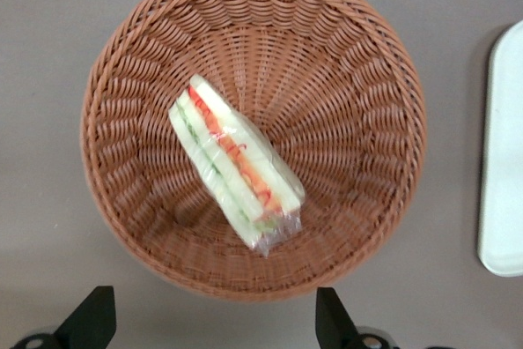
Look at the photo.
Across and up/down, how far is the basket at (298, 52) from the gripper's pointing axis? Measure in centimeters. 6.2 right, 14.3 up
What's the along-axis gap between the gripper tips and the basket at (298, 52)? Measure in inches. 6.5
